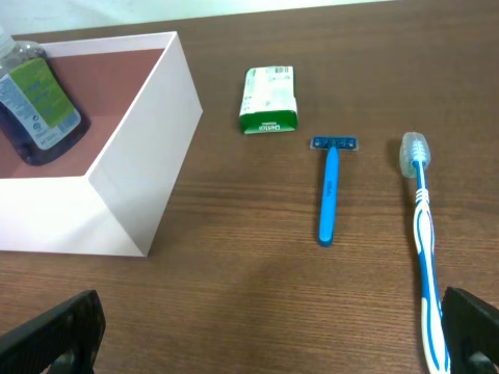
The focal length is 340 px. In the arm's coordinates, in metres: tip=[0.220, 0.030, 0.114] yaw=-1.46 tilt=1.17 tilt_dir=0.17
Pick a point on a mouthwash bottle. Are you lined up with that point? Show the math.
Mouthwash bottle: pixel (23, 99)
Spot straight below the gripper: below the picture
Gap right in the picture ≈ -0.235 m
Gap up in the picture ≈ 0.229 m
Picture right, in the arm's axes = (cos(yaw), sin(yaw)) = (cos(-1.46), sin(-1.46)) = (0.111, -0.994)
Picture up, in the arm's axes = (-sin(yaw), cos(yaw)) = (0.994, 0.111)
Move = gap right × picture right + gap up × picture up = -0.235 × (0.111, -0.994) + 0.229 × (0.994, 0.111) = (0.202, 0.259) m
Target = tip + move = (0.220, 0.030) + (0.202, 0.259) = (0.422, 0.289) m
Length of the move = √(0.202² + 0.259²) = 0.328 m
Lined up (within 0.02 m)? 0.328 ≥ 0.02, so no
